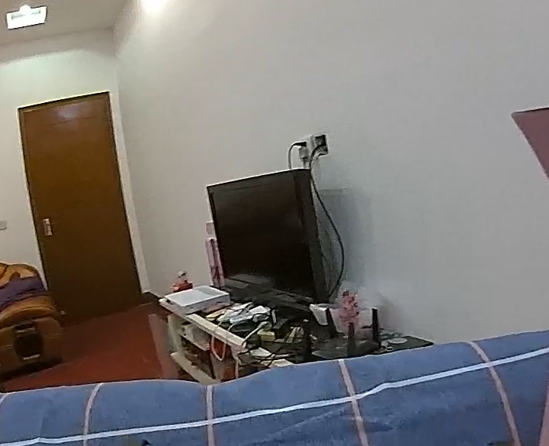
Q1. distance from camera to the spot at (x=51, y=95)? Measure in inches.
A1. 160.0

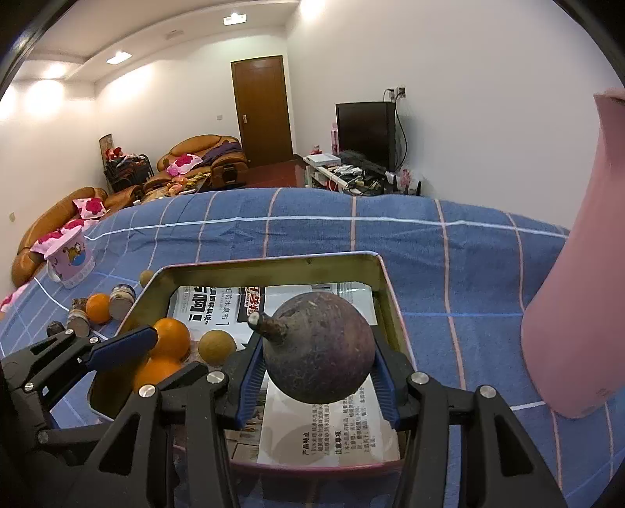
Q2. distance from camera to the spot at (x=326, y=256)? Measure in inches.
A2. 7.5

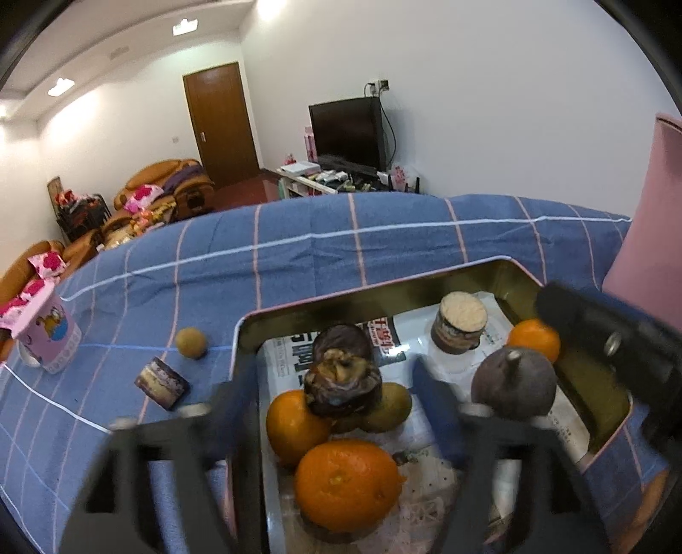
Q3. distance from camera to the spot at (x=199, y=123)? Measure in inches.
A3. 116.7

